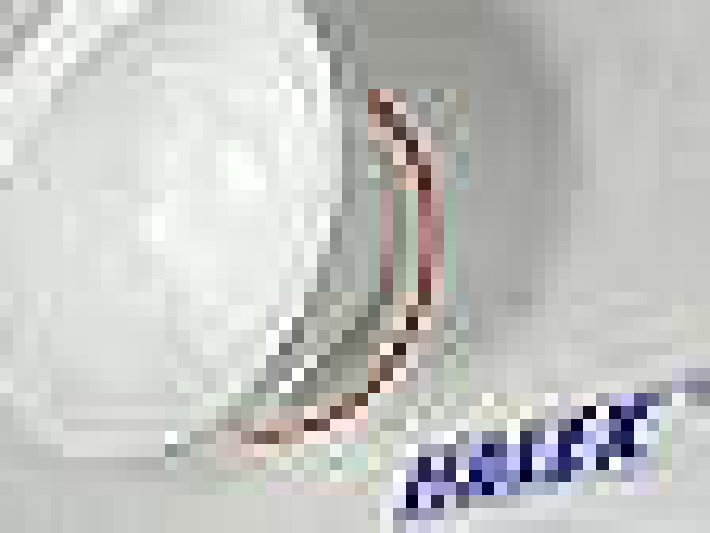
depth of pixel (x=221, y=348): 37 centimetres
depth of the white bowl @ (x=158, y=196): 39 centimetres
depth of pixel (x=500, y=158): 33 centimetres
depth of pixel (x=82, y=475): 41 centimetres
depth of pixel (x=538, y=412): 31 centimetres
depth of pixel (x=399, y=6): 36 centimetres
